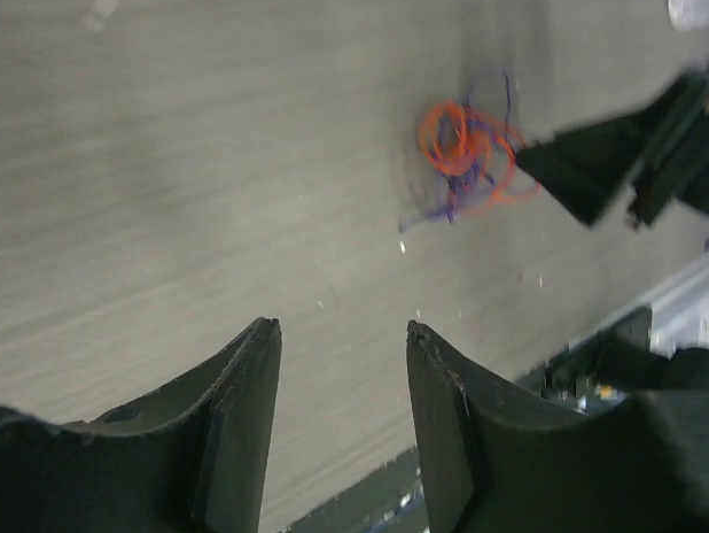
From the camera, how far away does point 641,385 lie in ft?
1.59

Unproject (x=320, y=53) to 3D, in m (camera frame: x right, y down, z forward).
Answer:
(-0.022, -0.136, 0.288)

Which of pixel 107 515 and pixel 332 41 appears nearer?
pixel 107 515

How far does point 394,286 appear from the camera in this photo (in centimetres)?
36.2

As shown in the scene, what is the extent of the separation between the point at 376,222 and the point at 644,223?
0.572 ft

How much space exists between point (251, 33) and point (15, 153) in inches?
5.56

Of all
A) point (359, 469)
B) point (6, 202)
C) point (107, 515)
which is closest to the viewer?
point (107, 515)

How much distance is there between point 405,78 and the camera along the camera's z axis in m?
0.33

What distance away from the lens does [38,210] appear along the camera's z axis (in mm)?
229

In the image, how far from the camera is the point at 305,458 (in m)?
0.35

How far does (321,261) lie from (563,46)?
0.973ft

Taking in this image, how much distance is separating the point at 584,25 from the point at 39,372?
502mm

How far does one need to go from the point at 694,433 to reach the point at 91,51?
0.28 meters

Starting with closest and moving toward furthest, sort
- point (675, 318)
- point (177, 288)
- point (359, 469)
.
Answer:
point (177, 288), point (359, 469), point (675, 318)

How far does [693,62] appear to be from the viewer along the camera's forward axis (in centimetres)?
51.7

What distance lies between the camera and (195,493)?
6.6cm

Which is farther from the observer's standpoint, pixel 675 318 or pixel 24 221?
pixel 675 318

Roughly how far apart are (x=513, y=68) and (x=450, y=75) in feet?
0.23

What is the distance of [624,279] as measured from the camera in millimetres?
546

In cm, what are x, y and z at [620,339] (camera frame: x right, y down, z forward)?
(31.8, 8.7, 53.6)

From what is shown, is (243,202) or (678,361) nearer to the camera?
(243,202)

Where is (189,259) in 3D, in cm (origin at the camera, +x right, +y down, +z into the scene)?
(-10.1, -0.5, 27.4)

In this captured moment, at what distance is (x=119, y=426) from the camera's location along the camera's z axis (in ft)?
0.19
